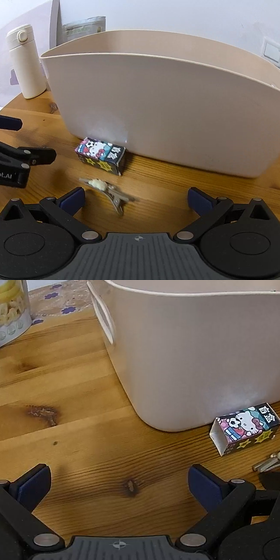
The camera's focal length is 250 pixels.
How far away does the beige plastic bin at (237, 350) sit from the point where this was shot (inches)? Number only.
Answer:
5.1
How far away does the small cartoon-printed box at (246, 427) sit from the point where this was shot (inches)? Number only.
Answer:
6.7
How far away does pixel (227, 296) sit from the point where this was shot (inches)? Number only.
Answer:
3.9
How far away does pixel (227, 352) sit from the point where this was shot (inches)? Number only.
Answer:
5.0
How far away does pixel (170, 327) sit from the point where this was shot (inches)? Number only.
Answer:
4.4
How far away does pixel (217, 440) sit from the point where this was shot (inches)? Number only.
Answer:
7.1
